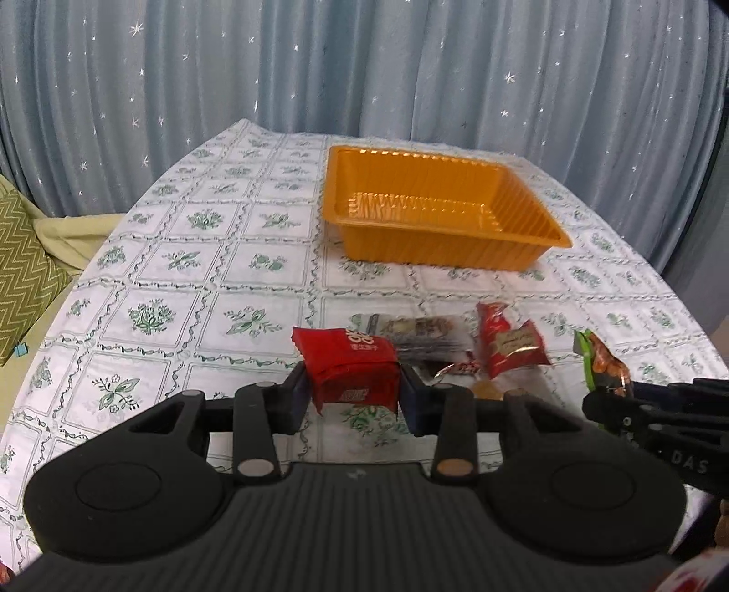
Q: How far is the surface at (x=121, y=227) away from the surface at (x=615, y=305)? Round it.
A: about 66 centimetres
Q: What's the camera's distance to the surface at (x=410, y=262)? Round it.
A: about 36 centimetres
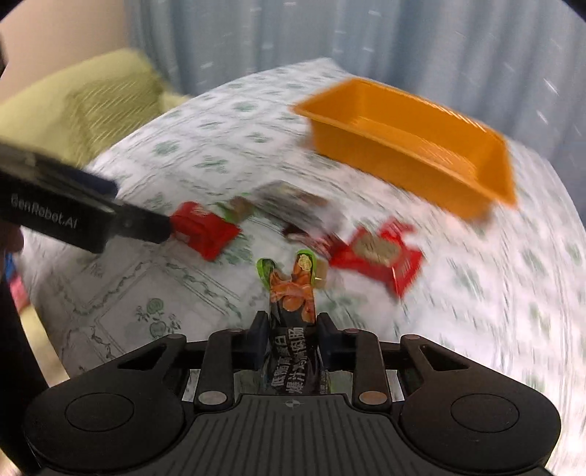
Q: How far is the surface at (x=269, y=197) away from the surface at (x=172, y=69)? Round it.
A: about 125 centimetres
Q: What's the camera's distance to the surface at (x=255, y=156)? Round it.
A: about 32 centimetres
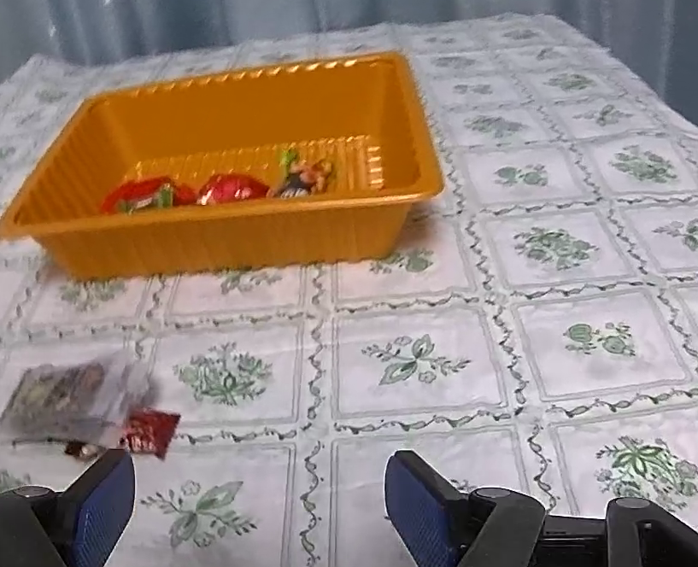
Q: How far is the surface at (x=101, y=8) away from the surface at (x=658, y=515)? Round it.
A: about 95 centimetres
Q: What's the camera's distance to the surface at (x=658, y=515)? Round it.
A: about 8 centimetres
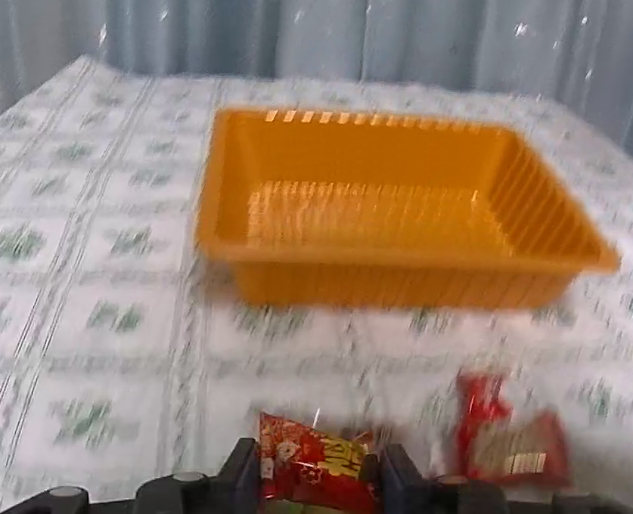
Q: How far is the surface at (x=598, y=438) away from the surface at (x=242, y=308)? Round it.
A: about 24 centimetres
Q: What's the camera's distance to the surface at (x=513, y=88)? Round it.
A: about 87 centimetres
